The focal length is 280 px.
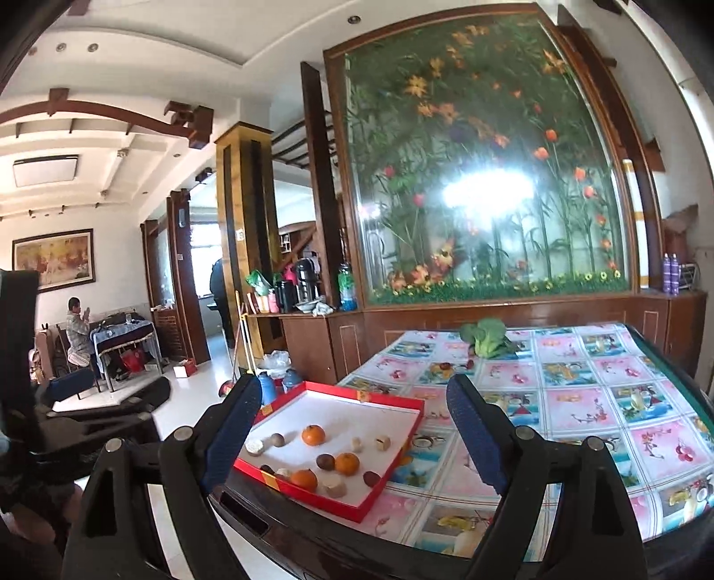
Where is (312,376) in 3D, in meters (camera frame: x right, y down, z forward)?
(-0.295, 0.530, 1.895)

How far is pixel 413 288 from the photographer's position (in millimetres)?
1649

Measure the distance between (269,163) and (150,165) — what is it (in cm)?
207.0

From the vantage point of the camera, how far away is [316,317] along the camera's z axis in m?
1.758

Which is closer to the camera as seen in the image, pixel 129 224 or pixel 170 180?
pixel 170 180

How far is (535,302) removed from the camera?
4.046 ft

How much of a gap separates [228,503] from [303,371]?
1.699 metres

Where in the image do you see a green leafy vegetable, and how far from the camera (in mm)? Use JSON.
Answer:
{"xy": [486, 338], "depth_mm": 627}

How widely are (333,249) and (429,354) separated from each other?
1334mm

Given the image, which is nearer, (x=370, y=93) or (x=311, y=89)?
(x=370, y=93)

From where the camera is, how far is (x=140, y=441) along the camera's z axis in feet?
0.294

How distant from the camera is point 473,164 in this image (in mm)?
1348

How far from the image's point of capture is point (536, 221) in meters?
1.249

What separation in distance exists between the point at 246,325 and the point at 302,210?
413.1cm

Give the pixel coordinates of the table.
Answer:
(580, 415)

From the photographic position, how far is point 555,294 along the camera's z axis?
120.6 centimetres

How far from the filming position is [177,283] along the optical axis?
3.157 m

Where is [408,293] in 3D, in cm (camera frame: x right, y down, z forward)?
(33.4, -5.0, 166.8)

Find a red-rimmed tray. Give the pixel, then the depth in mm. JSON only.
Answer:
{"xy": [352, 507], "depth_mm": 225}

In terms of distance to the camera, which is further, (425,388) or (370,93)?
(370,93)
